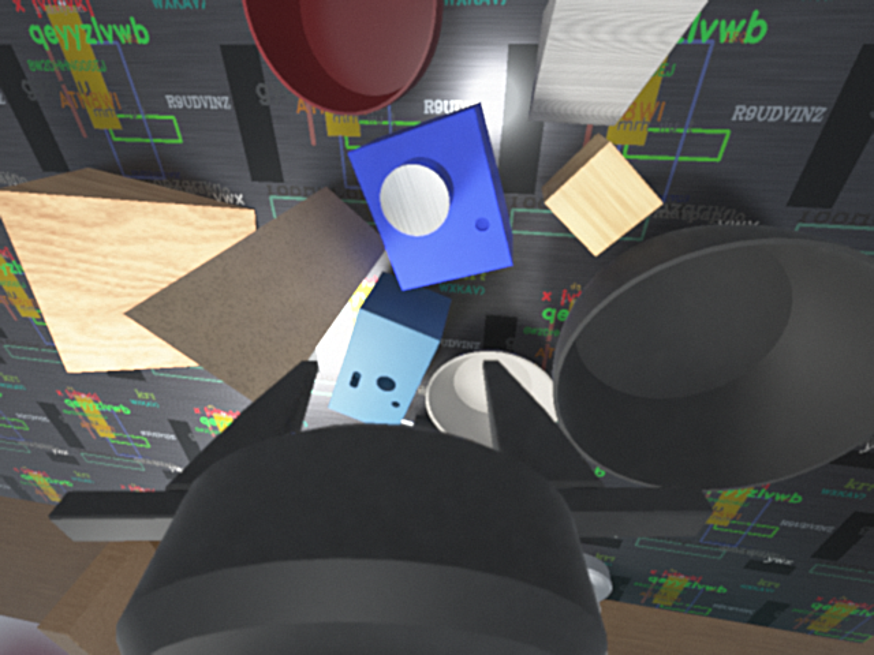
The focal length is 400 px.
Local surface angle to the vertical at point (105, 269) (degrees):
62
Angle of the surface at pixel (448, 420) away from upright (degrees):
32
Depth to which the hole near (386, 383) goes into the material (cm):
1.6
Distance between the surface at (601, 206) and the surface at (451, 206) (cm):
8.8
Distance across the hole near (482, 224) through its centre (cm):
0.8
